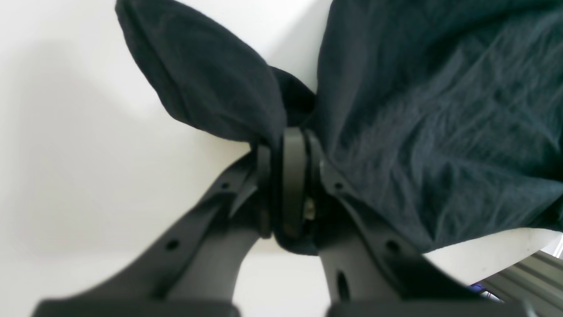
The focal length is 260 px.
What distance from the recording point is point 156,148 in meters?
0.175

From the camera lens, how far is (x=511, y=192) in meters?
0.211

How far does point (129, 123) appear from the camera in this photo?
0.170 metres

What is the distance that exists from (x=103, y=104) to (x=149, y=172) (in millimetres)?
51

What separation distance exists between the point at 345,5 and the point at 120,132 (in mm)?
170

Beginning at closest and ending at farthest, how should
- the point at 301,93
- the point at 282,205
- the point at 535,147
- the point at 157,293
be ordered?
1. the point at 157,293
2. the point at 282,205
3. the point at 301,93
4. the point at 535,147

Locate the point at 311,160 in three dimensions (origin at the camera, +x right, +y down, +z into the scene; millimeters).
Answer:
(12, 1, 98)

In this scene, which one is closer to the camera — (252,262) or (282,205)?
(282,205)

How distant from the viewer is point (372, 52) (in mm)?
171

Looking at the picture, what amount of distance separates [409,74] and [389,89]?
0.018 metres

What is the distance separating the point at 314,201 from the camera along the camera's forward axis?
0.321 feet

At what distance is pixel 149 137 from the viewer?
173mm

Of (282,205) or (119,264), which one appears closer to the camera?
(282,205)

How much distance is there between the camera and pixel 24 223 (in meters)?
0.168

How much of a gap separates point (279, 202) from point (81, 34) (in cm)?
16.3

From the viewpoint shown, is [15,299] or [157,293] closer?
[157,293]

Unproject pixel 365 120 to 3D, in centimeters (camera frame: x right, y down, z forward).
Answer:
(5.6, -2.5, 17.1)

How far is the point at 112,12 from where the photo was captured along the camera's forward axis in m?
0.160

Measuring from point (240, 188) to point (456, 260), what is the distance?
25.4 centimetres

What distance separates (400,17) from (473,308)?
187 mm

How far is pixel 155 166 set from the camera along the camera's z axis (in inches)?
6.93

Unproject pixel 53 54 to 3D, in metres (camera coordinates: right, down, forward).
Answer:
(-0.139, -0.063, 0.157)

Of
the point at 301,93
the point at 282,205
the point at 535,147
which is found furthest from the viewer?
the point at 535,147
